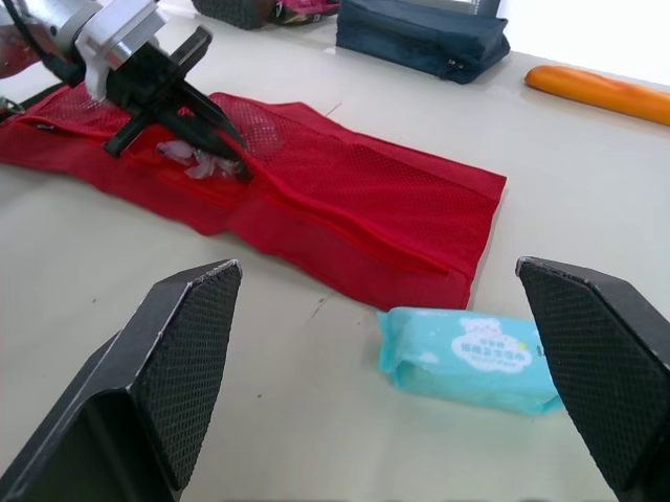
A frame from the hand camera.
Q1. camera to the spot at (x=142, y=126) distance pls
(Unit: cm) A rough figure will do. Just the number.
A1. 31

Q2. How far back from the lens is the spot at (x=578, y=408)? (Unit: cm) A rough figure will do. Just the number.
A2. 8

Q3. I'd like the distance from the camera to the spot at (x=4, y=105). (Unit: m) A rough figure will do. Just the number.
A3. 0.36

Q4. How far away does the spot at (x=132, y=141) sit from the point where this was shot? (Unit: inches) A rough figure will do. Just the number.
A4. 12

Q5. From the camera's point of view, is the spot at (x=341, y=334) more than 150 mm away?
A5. yes

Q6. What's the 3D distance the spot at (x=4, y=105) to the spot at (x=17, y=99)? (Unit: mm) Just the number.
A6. 66

